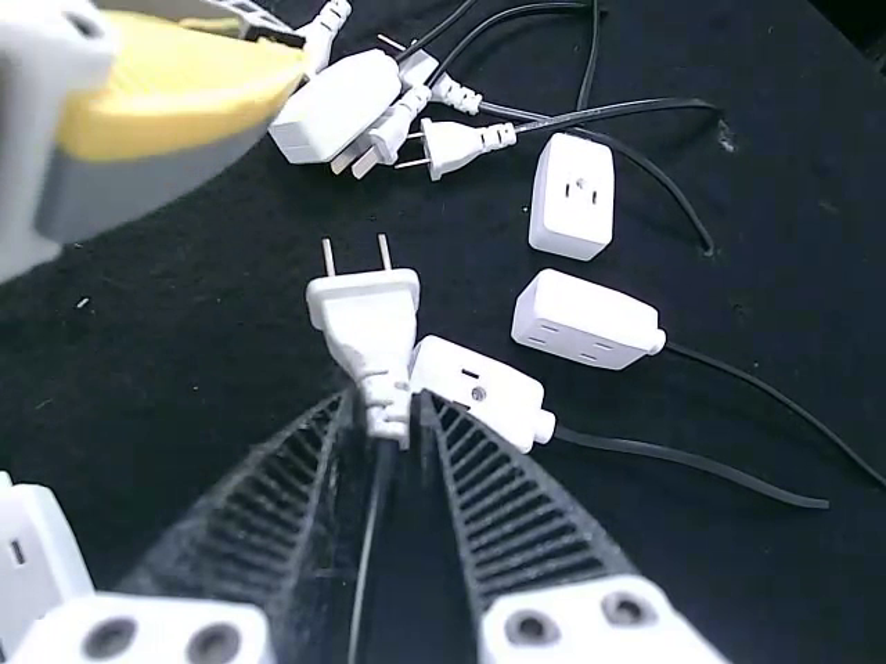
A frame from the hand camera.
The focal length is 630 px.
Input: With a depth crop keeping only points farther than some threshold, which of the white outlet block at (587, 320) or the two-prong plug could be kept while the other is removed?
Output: The white outlet block.
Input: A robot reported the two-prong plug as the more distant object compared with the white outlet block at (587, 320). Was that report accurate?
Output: No.
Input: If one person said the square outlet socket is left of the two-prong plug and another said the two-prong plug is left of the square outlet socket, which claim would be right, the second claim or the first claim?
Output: The second claim.
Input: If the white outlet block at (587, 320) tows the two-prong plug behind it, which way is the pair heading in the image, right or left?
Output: Right.
